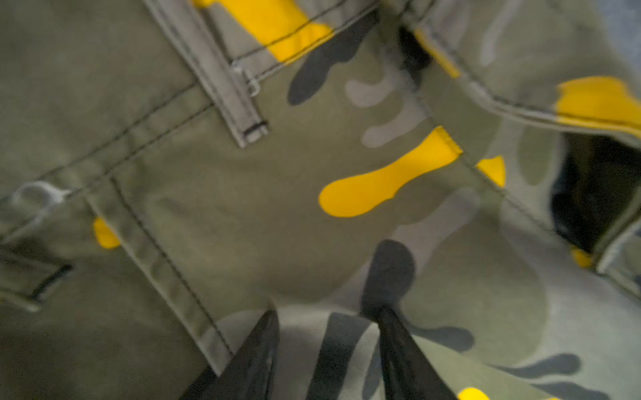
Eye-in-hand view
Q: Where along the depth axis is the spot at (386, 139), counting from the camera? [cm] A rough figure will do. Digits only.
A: 10
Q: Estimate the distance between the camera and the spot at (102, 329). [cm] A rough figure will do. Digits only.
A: 8
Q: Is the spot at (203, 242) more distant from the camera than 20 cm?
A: No
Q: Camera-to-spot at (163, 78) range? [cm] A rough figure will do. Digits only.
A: 7
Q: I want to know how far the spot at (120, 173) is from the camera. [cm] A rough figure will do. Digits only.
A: 8
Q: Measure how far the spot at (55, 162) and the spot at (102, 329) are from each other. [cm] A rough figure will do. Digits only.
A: 6
